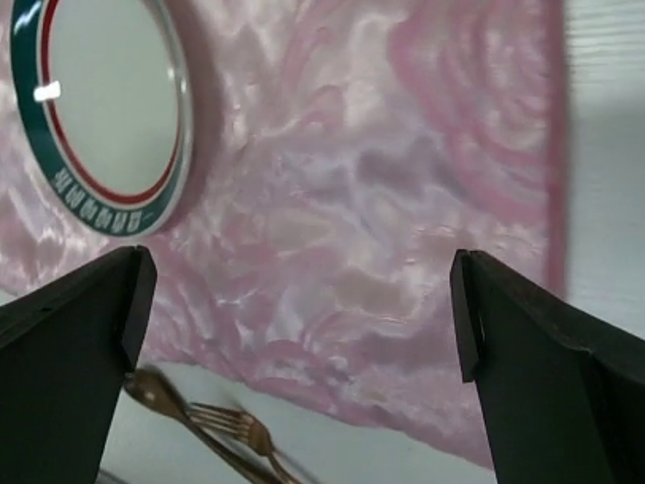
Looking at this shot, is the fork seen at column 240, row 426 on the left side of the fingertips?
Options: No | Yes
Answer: Yes
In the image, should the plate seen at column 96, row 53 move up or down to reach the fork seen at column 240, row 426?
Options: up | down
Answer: down
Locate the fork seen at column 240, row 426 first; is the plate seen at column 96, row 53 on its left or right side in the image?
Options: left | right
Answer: left
